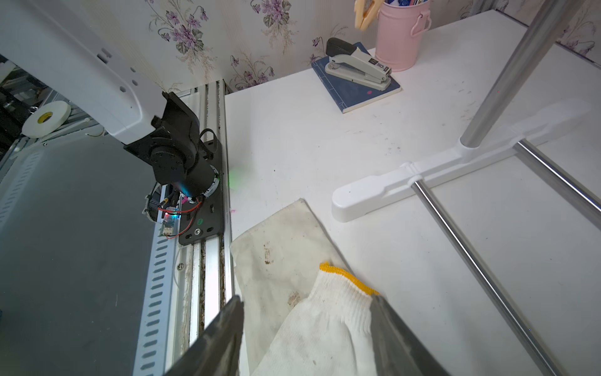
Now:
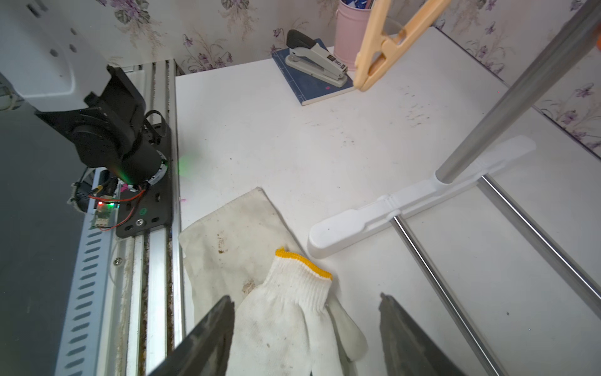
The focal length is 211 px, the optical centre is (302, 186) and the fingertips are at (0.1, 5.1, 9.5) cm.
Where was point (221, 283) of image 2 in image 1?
[268, 294]
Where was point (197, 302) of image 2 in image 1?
[248, 312]
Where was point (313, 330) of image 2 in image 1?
[360, 352]
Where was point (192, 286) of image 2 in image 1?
[243, 295]
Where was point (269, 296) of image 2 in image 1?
[314, 311]
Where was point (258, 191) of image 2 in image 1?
[301, 203]
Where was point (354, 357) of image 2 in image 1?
out of view
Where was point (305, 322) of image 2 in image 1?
[351, 343]
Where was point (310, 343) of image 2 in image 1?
[357, 365]
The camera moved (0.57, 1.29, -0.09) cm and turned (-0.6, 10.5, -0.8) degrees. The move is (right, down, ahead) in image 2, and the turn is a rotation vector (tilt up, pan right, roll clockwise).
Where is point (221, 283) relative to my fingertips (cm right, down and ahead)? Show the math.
Match in image 1: (268, 294)
Lens distortion: small, but non-square pixels can throw off triangulation
Depth: about 24.8 cm
Right of the camera: about -9.5 cm
Down from the camera: about 10.6 cm
From the fingertips = (right, down, depth) - fingertips = (-9.5, 10.6, 24.8) - (0.1, 5.1, 9.5) = (-9.6, 5.5, 15.3) cm
Is that point where the fingertips would close? no
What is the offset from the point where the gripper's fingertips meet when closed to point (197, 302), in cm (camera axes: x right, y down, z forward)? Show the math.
Match in image 1: (248, 312)
Lens distortion: small, but non-square pixels can throw off triangulation
Depth: about 24.1 cm
Right of the camera: about -12.0 cm
Down from the camera: about 12.4 cm
From the fingertips = (right, down, depth) - fingertips = (-12.0, 12.4, 24.1) - (0.1, 5.1, 9.5) = (-12.1, 7.3, 14.6) cm
Is that point where the fingertips would close? no
